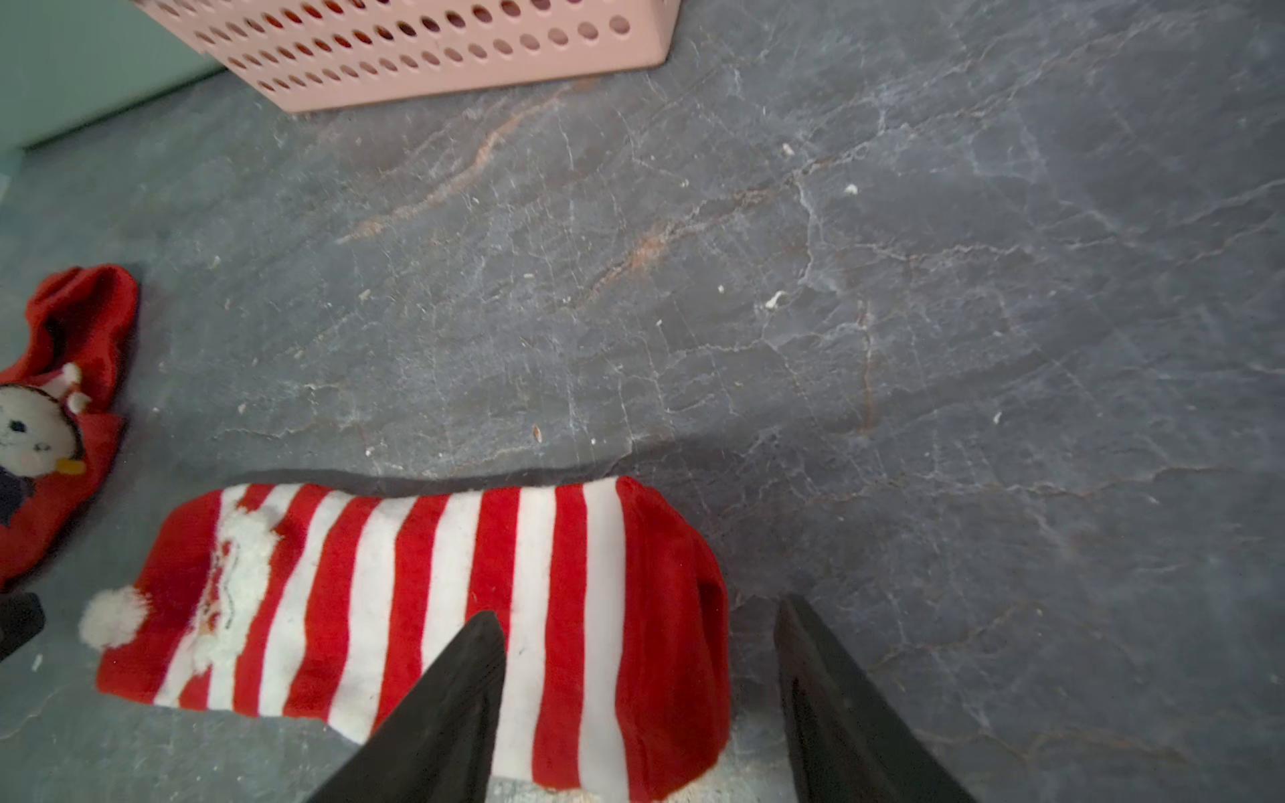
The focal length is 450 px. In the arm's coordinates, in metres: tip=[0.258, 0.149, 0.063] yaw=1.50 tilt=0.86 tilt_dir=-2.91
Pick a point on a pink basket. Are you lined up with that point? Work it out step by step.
Pink basket: pixel (323, 54)
Where the gripper would land if it went straight down: (668, 629)
Error right in the picture ≈ -0.181 m
Error up in the picture ≈ 0.255 m
Picture right, in the arm's axes = (cos(yaw), sin(yaw)) = (cos(1.50), sin(1.50)) = (0.071, 0.997)
Picture up, in the arm's axes = (-sin(yaw), cos(yaw)) = (-0.997, 0.071)
Move = error right × picture right + error up × picture up = -0.181 × (0.071, 0.997) + 0.255 × (-0.997, 0.071) = (-0.267, -0.162) m
New position = tip + move = (0.258, 0.149) + (-0.267, -0.162) = (-0.009, -0.013) m
Distance to move = √((-0.267)² + (-0.162)²) = 0.312 m
Lined up (within 0.02 m)? 0.312 ≥ 0.02, so no
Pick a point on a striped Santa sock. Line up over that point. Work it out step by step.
Striped Santa sock: pixel (301, 597)
Where the gripper would land if it went straight down: (668, 629)
Error right in the picture ≈ -0.145 m
Error up in the picture ≈ 0.003 m
Picture right, in the arm's axes = (cos(yaw), sin(yaw)) = (cos(1.50), sin(1.50)) = (0.071, 0.997)
Picture up, in the arm's axes = (-sin(yaw), cos(yaw)) = (-0.997, 0.071)
Move = error right × picture right + error up × picture up = -0.145 × (0.071, 0.997) + 0.003 × (-0.997, 0.071) = (-0.013, -0.144) m
New position = tip + move = (0.258, 0.149) + (-0.013, -0.144) = (0.245, 0.005) m
Distance to move = √((-0.013)² + (-0.144)²) = 0.145 m
Lined up already (within 0.02 m)? 0.145 ≥ 0.02, so no
